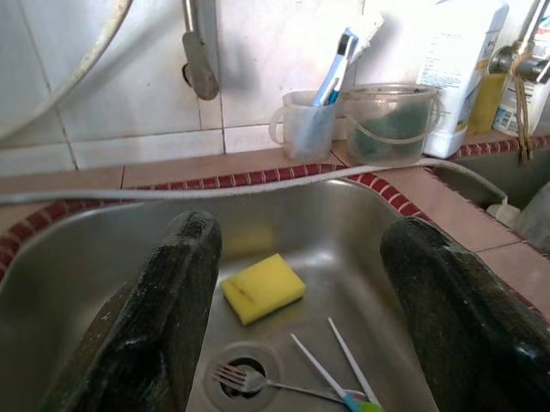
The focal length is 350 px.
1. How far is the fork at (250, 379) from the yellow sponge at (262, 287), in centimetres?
About 11 centimetres.
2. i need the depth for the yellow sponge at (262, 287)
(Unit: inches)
The yellow sponge at (262, 287) sits about 18 inches away.
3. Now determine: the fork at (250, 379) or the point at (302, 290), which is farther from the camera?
The point at (302, 290) is farther.
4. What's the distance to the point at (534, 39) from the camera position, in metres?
Approximately 0.51 metres.
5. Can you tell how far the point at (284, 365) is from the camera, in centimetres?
Roughly 40 centimetres from the viewpoint.
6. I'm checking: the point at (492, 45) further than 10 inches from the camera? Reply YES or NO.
YES
